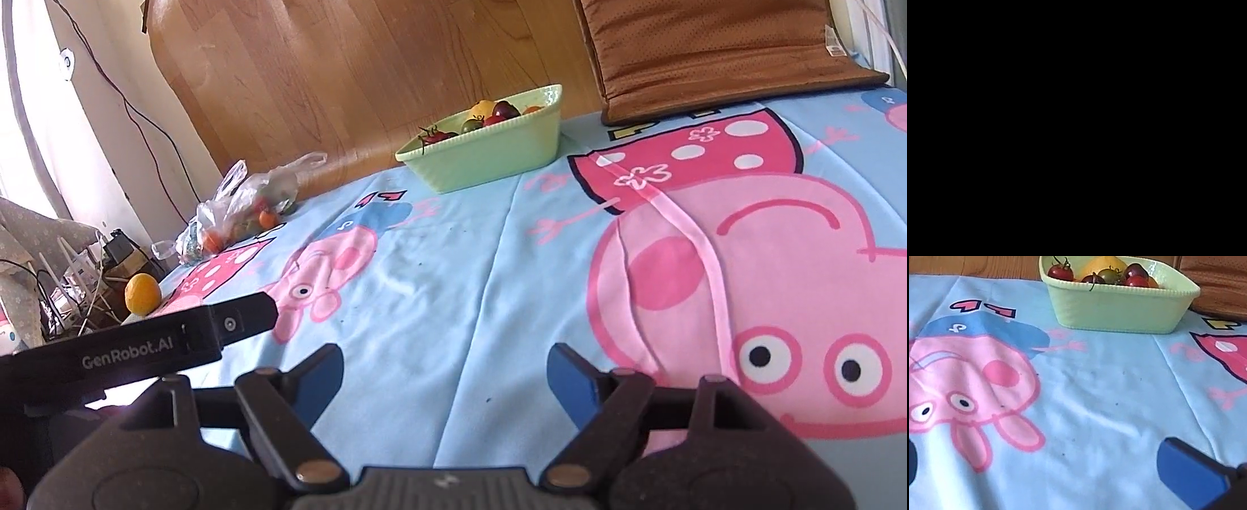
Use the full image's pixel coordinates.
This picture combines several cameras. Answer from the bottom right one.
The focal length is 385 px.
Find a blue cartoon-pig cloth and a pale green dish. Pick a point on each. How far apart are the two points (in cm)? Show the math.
Blue cartoon-pig cloth: at (1084, 389), depth ≈ 29.8 cm
Pale green dish: at (1118, 306), depth ≈ 37.6 cm
Offset in the image plane ≈ 8.5 cm
Depth offset = 37.6 − 29.8 = 7.8 cm
Straight-line distance = √(offset in the image plane² + depth offset²) = √(8.5² + 7.8²) = 11.5 cm
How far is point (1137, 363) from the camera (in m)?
0.337
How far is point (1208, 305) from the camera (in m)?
0.481
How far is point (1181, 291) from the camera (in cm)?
36.4
